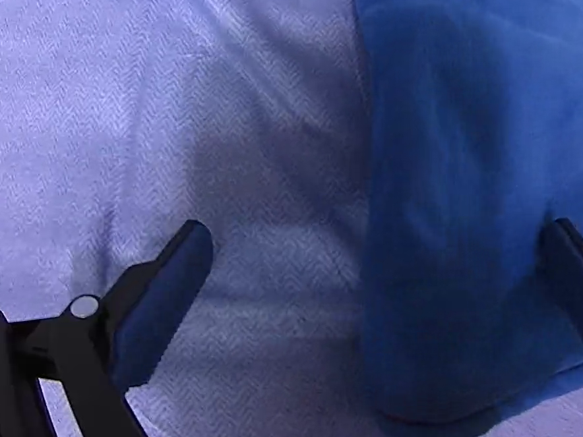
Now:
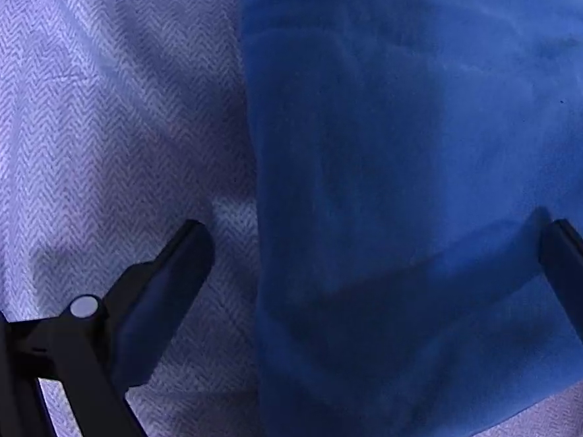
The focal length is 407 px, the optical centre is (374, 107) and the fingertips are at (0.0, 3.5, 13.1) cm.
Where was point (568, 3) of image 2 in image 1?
out of view
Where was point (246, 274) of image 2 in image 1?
[350, 226]
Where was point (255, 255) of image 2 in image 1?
[360, 208]
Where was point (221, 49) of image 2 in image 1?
[334, 34]
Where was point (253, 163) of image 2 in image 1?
[367, 120]
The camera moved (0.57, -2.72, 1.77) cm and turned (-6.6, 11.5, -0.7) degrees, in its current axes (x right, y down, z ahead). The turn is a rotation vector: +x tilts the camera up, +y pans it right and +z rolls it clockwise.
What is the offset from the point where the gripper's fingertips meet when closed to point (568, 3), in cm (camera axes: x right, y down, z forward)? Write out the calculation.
In image 1: out of view, so can't triangulate
Estimated depth ≈ 13.2 cm
Right of the camera ≈ 7.0 cm
Down from the camera ≈ -3.8 cm
Offset = (right, down, depth) - fingertips = (7.0, -3.8, 13.2) - (0.0, 3.5, 13.1) = (7.0, -7.3, 0.1) cm
If I closed now, would that point be between the fingertips? no
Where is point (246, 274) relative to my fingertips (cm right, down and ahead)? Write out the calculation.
In image 1: (350, 226)
Lens distortion: too large to triangulate
Estimated depth ≈ 11.2 cm
Right of the camera ≈ -3.9 cm
Down from the camera ≈ 5.1 cm
Offset = (right, down, depth) - fingertips = (-3.9, 5.1, 11.2) - (0.0, 3.5, 13.1) = (-3.9, 1.6, -1.9) cm
If I closed now, would that point be between the fingertips? maybe
